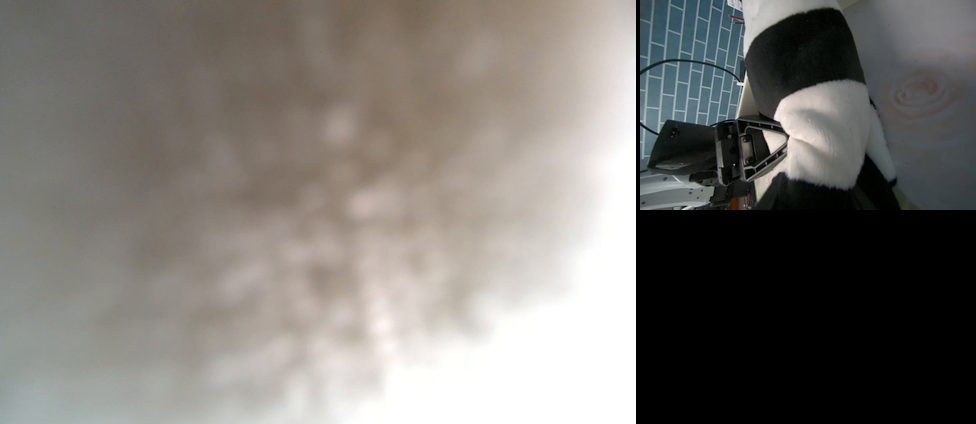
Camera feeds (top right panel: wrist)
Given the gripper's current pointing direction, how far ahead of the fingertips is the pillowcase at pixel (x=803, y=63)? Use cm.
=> 0.7 centimetres
